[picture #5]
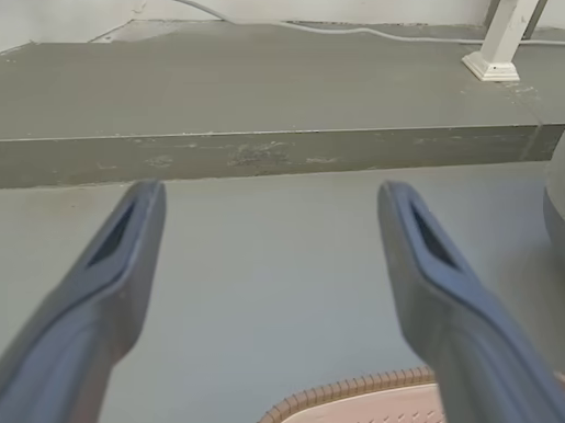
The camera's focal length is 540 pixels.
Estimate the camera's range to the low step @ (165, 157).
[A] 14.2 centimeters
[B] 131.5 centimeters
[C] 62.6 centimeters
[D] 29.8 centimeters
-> [C] 62.6 centimeters
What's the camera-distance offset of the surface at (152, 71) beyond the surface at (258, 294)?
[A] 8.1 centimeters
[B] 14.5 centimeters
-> [B] 14.5 centimeters
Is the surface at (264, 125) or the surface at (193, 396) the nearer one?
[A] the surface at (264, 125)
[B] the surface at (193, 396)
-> [B] the surface at (193, 396)
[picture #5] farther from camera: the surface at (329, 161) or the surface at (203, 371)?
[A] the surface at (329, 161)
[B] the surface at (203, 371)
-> [A] the surface at (329, 161)
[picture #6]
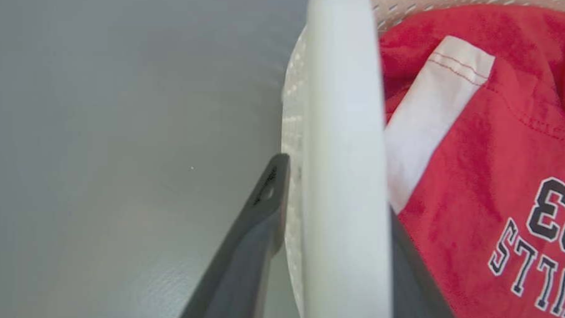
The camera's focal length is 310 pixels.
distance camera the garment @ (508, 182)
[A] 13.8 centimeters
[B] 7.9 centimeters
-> [A] 13.8 centimeters
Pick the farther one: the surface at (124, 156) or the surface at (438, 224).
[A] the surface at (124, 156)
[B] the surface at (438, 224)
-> [A] the surface at (124, 156)
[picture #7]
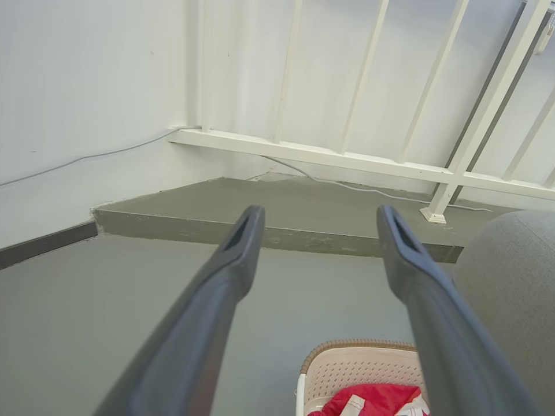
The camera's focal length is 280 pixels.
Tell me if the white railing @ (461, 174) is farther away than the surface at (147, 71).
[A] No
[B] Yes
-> [B] Yes
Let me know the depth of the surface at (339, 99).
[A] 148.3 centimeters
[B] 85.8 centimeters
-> [B] 85.8 centimeters
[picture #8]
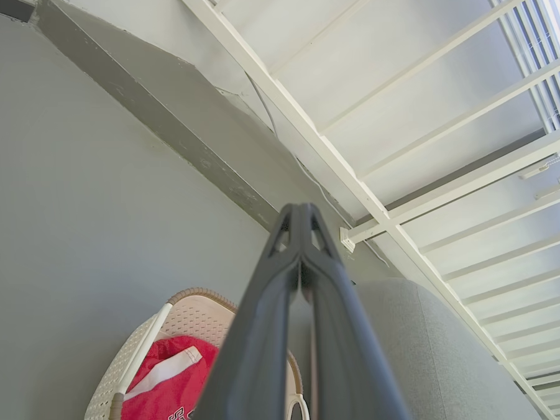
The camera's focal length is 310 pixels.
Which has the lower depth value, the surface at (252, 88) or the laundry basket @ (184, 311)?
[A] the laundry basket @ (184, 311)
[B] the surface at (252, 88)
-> [A] the laundry basket @ (184, 311)
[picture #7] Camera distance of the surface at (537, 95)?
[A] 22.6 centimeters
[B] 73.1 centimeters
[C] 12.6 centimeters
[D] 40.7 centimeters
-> [B] 73.1 centimeters
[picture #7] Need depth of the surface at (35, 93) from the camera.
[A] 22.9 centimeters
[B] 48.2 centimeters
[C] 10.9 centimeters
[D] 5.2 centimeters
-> [B] 48.2 centimeters
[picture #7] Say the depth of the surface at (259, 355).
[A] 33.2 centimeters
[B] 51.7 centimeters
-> [B] 51.7 centimeters
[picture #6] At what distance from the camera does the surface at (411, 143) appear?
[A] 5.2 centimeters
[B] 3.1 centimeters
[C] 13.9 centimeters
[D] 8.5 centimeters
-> [C] 13.9 centimeters
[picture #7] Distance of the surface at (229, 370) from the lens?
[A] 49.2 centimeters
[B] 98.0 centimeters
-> [A] 49.2 centimeters
